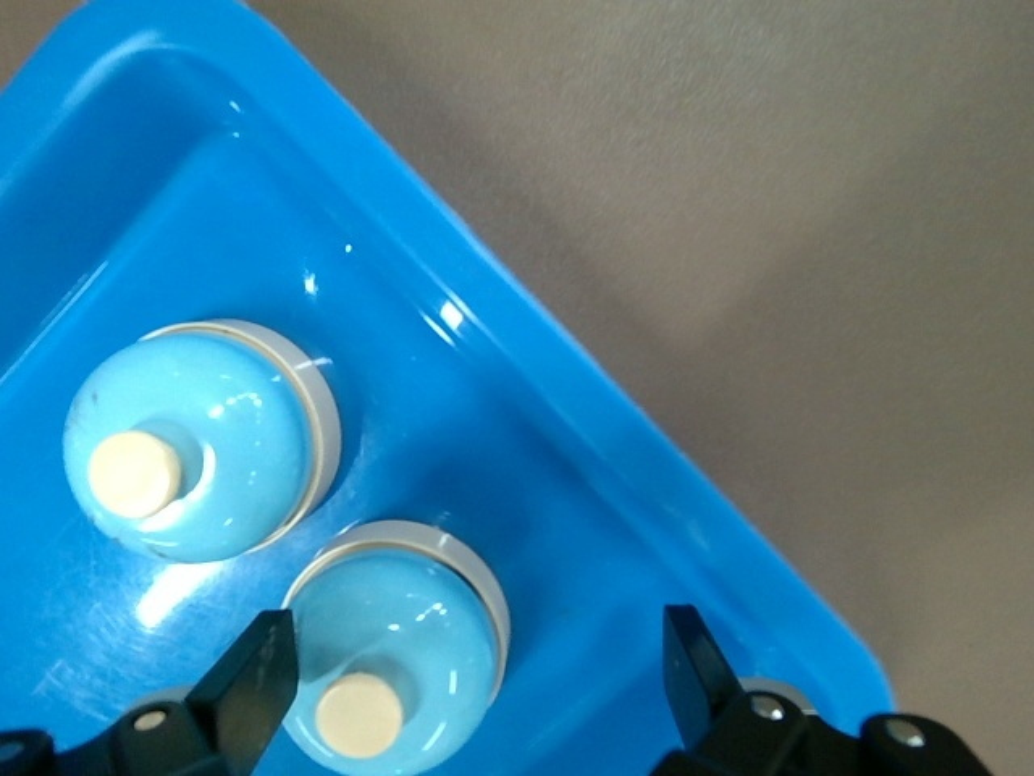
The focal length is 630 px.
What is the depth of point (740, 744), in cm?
9.5
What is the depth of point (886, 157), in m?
0.16
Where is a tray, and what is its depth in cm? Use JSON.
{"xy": [188, 177], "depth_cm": 16.5}
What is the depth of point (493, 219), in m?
0.17
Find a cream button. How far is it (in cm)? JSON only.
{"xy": [134, 472], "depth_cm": 13.2}
